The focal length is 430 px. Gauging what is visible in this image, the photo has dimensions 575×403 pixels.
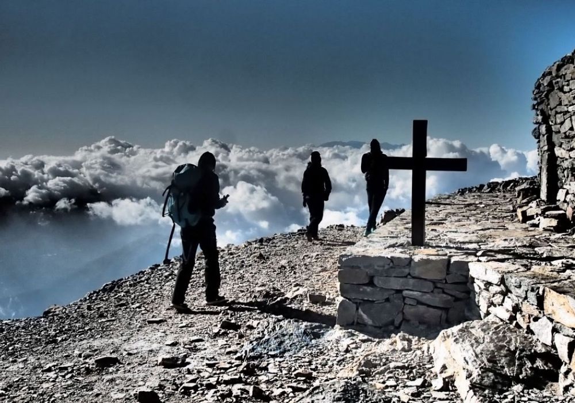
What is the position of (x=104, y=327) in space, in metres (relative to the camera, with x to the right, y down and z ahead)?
(-2.84, 1.96, 6.72)

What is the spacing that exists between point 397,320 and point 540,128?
22.4ft

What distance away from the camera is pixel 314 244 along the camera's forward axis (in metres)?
11.0

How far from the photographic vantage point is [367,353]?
4250mm

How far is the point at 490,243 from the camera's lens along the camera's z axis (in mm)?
5668

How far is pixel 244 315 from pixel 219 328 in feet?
1.87

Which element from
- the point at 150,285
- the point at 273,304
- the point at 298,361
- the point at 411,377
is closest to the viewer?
the point at 411,377

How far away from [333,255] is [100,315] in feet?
15.6

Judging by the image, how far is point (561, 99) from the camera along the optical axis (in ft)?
28.2

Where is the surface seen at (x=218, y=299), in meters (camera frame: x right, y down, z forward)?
(-1.13, 1.59, 7.04)

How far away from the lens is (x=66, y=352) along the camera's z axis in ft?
18.6

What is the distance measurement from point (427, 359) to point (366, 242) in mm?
2324

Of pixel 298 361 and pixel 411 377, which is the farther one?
pixel 298 361

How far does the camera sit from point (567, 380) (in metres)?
3.17

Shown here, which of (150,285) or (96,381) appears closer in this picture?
(96,381)

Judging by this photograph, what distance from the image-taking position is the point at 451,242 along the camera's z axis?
19.3 feet

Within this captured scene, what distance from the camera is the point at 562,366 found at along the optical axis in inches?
129

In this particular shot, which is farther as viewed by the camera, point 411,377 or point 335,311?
point 335,311

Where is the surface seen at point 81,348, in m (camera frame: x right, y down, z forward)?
(-2.73, 1.95, 5.76)

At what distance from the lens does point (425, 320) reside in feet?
16.3

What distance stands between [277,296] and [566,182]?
20.0ft

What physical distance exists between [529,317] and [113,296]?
7517mm

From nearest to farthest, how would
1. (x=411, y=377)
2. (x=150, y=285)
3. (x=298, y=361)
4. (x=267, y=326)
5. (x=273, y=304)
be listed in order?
(x=411, y=377)
(x=298, y=361)
(x=267, y=326)
(x=273, y=304)
(x=150, y=285)
